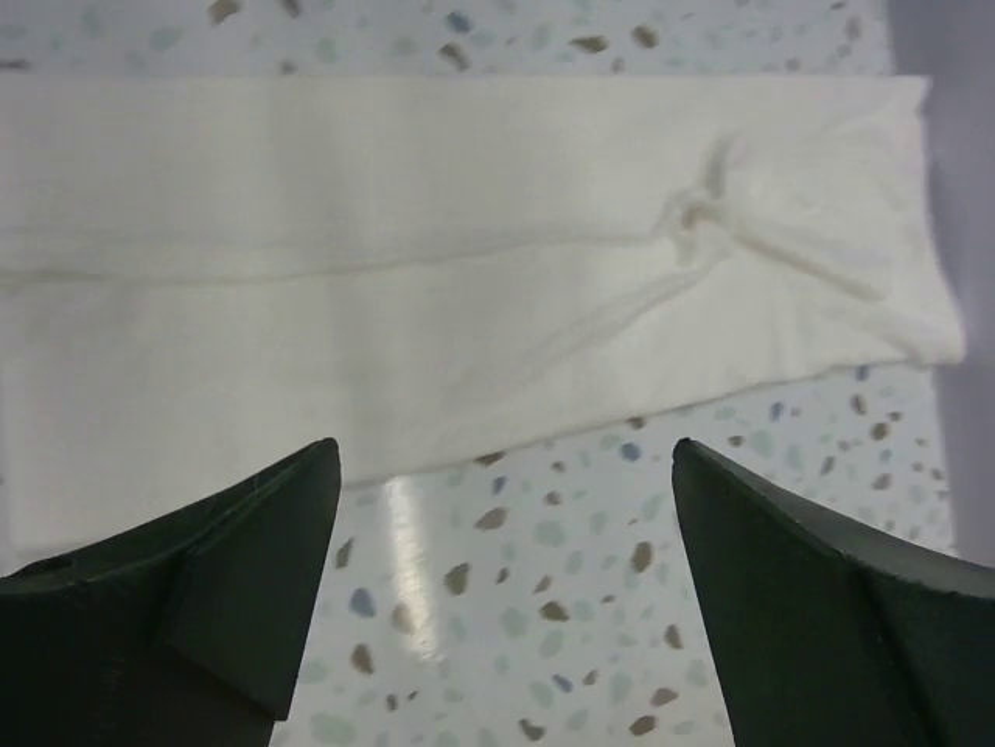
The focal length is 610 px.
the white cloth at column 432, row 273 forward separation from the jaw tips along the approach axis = 8 in
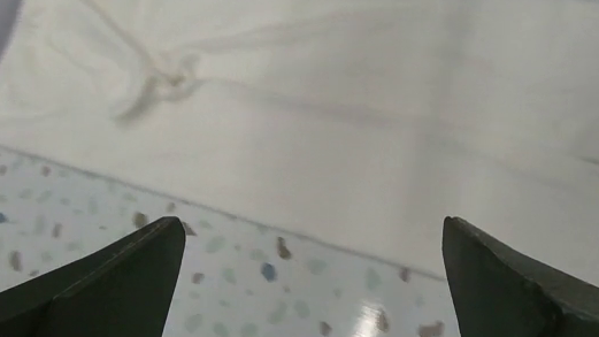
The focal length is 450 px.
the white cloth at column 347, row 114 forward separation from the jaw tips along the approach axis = 8 in
